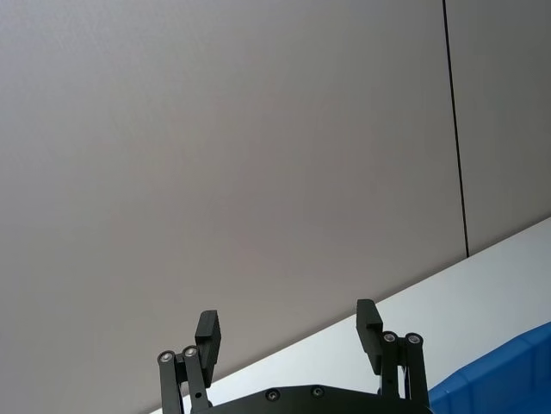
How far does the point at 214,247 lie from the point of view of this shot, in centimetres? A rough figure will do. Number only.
41
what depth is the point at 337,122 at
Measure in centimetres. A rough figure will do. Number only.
42
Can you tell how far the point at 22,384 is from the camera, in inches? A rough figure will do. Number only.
15
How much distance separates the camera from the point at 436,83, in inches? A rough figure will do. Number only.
18
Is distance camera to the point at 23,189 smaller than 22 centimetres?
No
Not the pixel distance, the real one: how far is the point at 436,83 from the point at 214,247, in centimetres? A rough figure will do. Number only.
36
